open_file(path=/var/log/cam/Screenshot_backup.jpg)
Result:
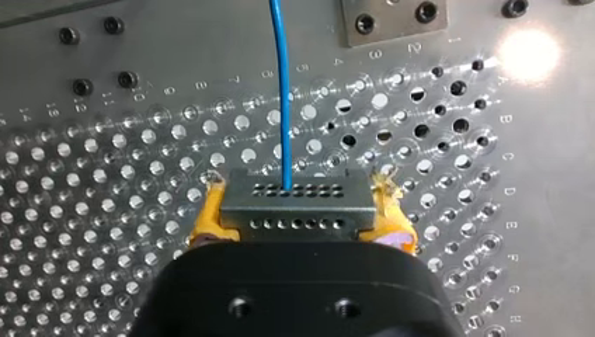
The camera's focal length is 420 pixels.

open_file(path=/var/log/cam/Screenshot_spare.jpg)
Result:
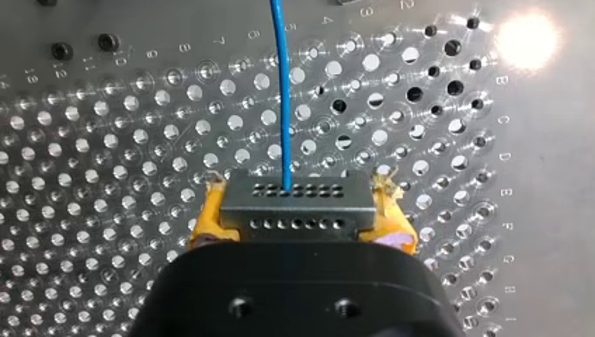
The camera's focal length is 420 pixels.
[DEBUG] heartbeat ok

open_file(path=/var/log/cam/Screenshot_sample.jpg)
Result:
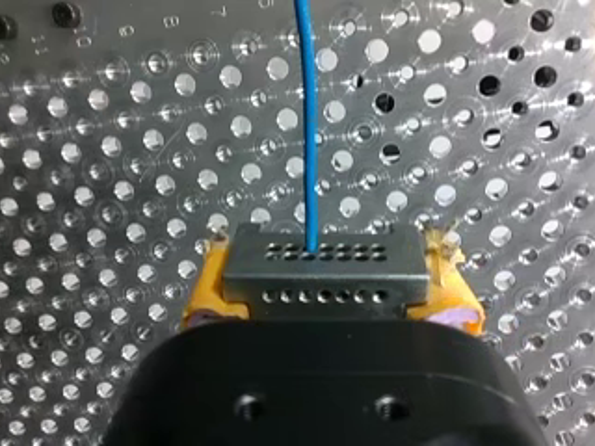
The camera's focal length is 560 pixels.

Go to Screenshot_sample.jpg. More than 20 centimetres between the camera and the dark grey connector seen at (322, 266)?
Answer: no
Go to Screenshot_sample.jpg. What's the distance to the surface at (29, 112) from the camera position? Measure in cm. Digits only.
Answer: 25.4
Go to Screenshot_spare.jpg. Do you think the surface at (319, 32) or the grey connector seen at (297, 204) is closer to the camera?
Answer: grey connector seen at (297, 204)
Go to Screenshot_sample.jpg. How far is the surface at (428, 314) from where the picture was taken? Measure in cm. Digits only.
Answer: 11.6
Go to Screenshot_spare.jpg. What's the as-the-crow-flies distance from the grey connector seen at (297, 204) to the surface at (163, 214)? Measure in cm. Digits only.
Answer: 17.3
